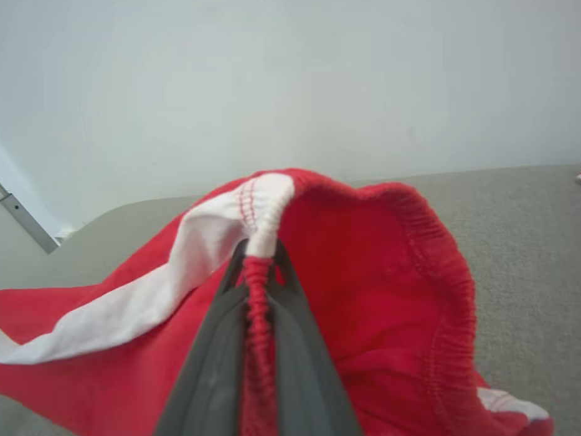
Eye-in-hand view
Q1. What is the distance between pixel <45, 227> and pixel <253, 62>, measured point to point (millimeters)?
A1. 914mm

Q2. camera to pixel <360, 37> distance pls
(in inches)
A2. 15.8in

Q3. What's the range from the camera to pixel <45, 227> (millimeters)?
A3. 927mm

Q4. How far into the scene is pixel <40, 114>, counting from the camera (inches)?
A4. 26.4in

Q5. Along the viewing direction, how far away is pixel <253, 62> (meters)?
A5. 0.461m

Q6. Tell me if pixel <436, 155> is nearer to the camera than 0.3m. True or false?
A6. False

